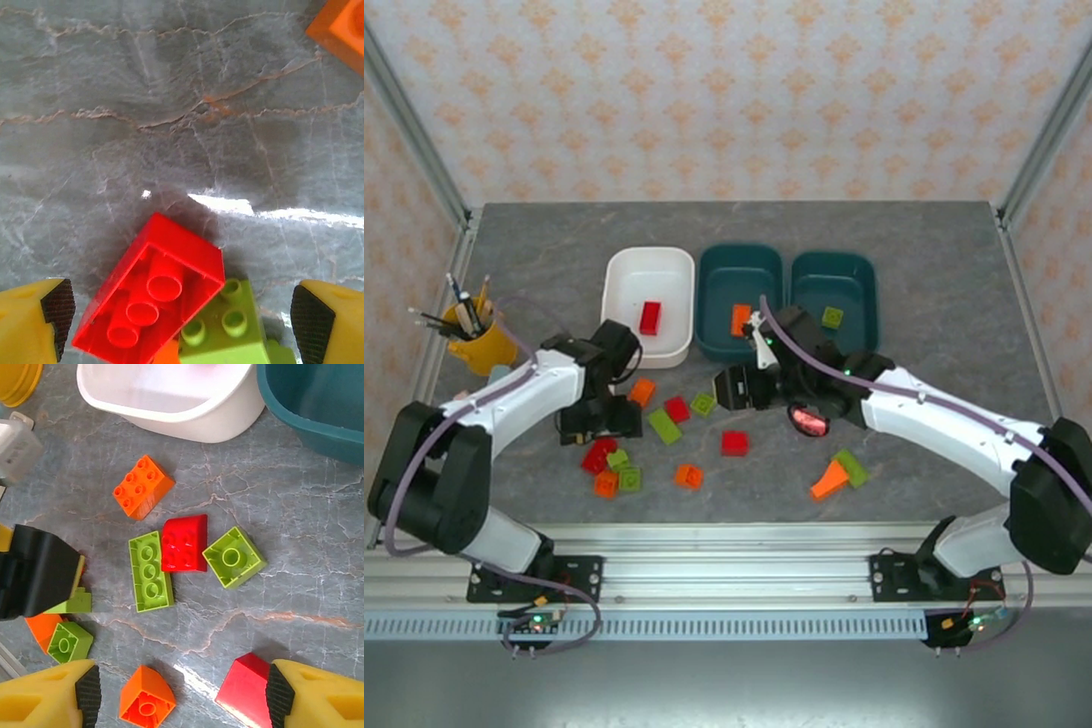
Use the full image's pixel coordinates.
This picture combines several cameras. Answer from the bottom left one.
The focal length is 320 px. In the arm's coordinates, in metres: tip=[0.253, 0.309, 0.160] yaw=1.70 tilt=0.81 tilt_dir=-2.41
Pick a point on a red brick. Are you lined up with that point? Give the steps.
Red brick: pixel (248, 692)
Going straight down, the gripper lands at: (290, 640)
Gap right in the image: about -0.020 m
Gap up in the image: about -0.029 m
Image right, in the arm's axes = (cos(yaw), sin(yaw)) = (cos(1.70), sin(1.70)) = (-0.129, 0.992)
Image up, in the arm's axes = (-sin(yaw), cos(yaw)) = (-0.992, -0.129)
Move = gap right * image right + gap up * image up = -0.020 * (-0.129, 0.992) + (-0.029) * (-0.992, -0.129) = (0.031, -0.016) m
Target = tip + move = (0.253, 0.309) + (0.031, -0.016) = (0.284, 0.293) m
Length of the move = sqrt(0.031^2 + (-0.016)^2) = 0.035 m
Lined up (within 0.02 m)? 0.035 >= 0.02, so no
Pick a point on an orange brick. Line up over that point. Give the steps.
Orange brick: pixel (147, 696)
Going straight down, the gripper lands at: (290, 640)
Gap right in the image: about -0.103 m
Gap up in the image: about -0.043 m
Image right, in the arm's axes = (cos(yaw), sin(yaw)) = (cos(1.70), sin(1.70)) = (-0.129, 0.992)
Image up, in the arm's axes = (-sin(yaw), cos(yaw)) = (-0.992, -0.129)
Move = gap right * image right + gap up * image up = -0.103 * (-0.129, 0.992) + (-0.043) * (-0.992, -0.129) = (0.056, -0.097) m
Target = tip + move = (0.253, 0.309) + (0.056, -0.097) = (0.309, 0.212) m
Length of the move = sqrt(0.056^2 + (-0.097)^2) = 0.112 m
Already lined up (within 0.02 m)? 0.112 >= 0.02, so no
